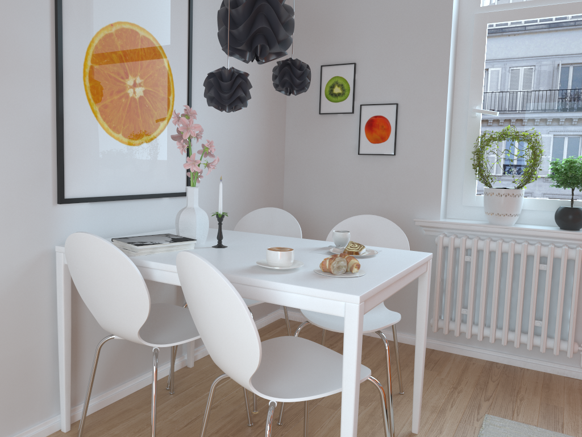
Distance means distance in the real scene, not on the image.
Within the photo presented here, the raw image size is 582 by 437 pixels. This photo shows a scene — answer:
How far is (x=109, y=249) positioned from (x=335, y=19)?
237 centimetres

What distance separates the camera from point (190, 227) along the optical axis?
6.83 ft

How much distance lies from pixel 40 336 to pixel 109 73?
113 centimetres

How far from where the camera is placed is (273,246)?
213 centimetres

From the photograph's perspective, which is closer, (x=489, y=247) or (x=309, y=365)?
(x=309, y=365)

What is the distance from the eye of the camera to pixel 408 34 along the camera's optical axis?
10.1 ft

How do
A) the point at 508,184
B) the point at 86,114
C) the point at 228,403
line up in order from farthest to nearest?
1. the point at 508,184
2. the point at 228,403
3. the point at 86,114

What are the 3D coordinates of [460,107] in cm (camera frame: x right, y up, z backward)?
(115, 65, -314)

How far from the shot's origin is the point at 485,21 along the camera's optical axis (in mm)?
3009

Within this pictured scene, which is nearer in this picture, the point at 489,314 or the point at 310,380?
the point at 310,380

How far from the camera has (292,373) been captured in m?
1.63

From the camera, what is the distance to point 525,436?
83.6 inches

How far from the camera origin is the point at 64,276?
1987mm

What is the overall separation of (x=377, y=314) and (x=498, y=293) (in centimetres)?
96

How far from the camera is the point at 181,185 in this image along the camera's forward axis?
263cm

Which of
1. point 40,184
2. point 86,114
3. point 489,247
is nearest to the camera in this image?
point 40,184

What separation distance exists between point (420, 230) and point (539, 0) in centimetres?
147

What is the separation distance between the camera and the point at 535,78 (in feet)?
9.54

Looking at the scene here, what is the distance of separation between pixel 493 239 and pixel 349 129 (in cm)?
112

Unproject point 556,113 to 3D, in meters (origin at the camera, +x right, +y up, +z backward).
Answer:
(1.60, 0.57, -2.87)

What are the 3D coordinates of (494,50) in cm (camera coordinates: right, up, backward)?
(130, 97, -301)

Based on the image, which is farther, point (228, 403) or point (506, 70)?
point (506, 70)

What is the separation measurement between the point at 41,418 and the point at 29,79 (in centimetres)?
133
